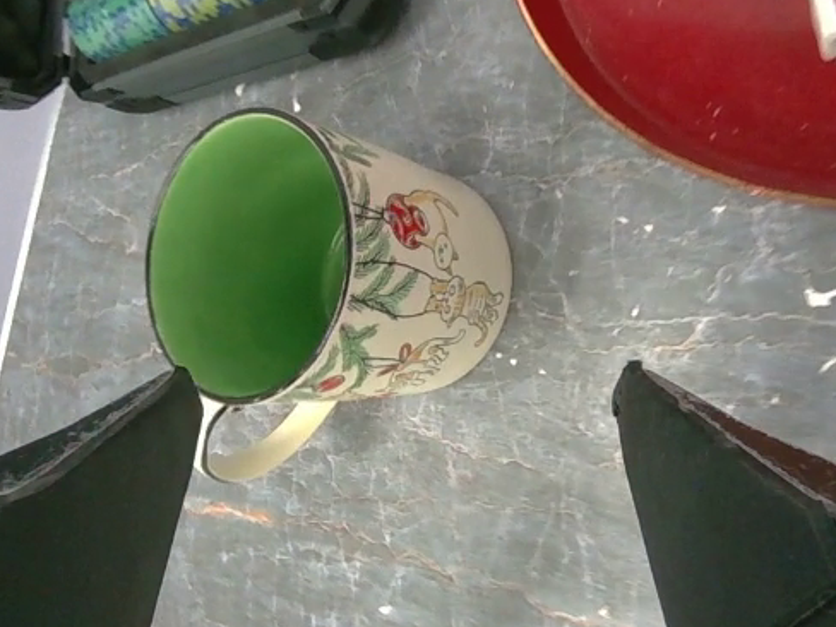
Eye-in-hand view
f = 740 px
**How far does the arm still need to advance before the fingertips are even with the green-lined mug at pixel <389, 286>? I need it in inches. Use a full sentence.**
The axial distance from the jaws to the green-lined mug at pixel <389, 286> is 3.0 in.

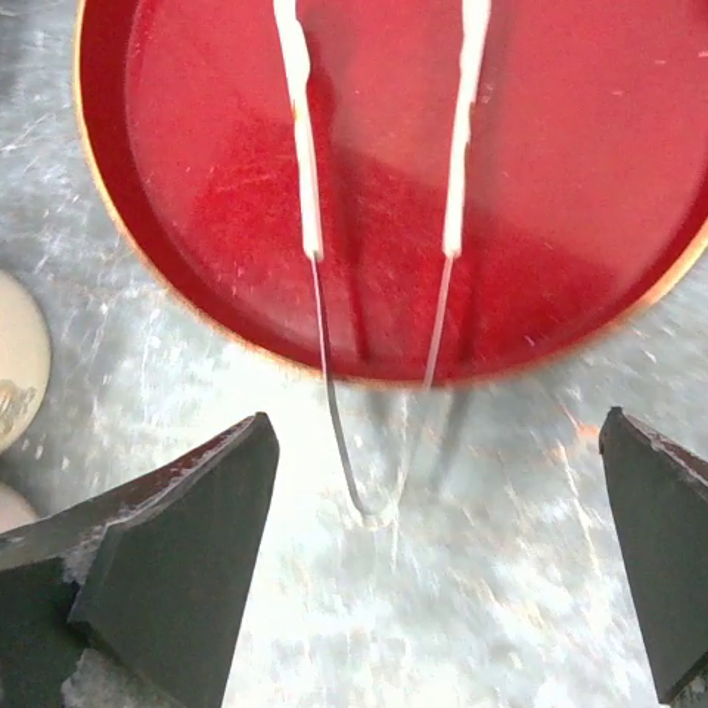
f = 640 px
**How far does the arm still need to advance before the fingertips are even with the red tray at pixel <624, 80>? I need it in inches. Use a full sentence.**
The axial distance from the jaws to the red tray at pixel <624, 80> is 8.1 in.

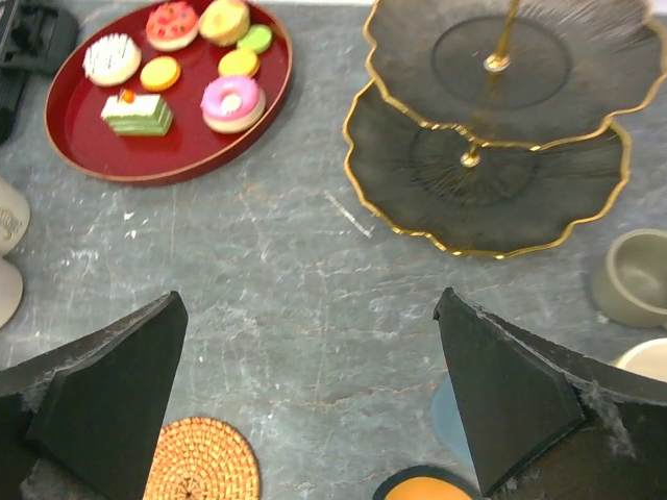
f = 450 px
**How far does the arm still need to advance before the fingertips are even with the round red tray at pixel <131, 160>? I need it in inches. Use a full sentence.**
The axial distance from the jaws to the round red tray at pixel <131, 160> is 12.5 in.

